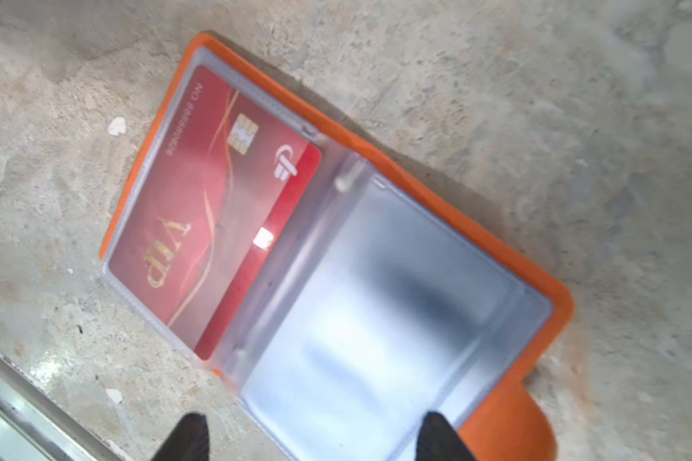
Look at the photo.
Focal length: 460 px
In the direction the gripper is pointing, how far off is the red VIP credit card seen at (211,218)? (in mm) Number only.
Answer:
77
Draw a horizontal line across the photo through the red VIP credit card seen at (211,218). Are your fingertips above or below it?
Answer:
below
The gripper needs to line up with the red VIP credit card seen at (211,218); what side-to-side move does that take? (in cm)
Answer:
left by 3.1
